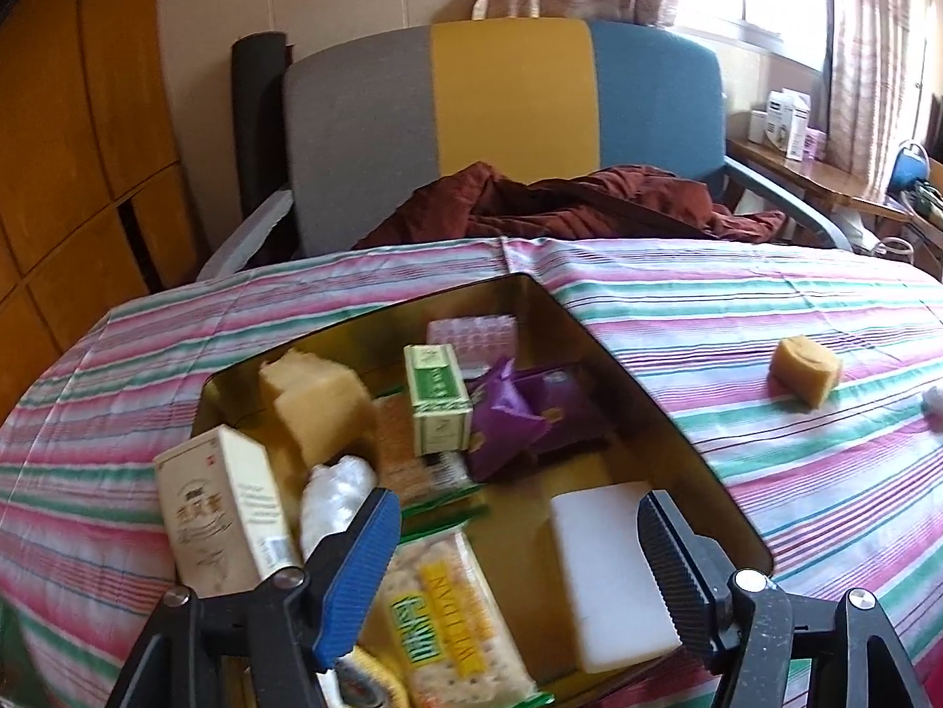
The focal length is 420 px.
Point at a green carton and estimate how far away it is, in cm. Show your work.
Location: (436, 400)
Endpoints: (410, 404), (469, 396)
Apparent size = √((469 − 410)² + (404 − 396)²) = 60 px
Real size ≈ 3.3 cm
Distance from the camera = focal length × real size / apparent size = 420 × 3.3 / 60 = 23.1 cm
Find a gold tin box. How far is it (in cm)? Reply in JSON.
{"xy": [663, 427], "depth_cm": 21.5}
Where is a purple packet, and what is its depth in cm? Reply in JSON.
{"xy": [521, 417], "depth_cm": 23.6}
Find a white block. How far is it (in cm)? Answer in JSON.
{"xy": [609, 573], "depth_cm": 17.6}
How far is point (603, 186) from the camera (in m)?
0.584
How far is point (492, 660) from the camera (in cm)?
15.0
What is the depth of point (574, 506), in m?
0.208
